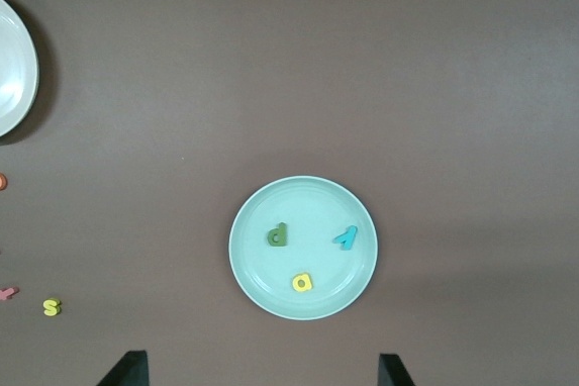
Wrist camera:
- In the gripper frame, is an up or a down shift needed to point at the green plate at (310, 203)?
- For pointing at the green plate at (310, 203), the required vertical shift in the end effector's frame is up.
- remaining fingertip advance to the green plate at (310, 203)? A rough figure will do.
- To be level with the green plate at (310, 203), the gripper must still advance 38 cm.
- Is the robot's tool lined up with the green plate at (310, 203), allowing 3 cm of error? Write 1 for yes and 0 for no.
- 0
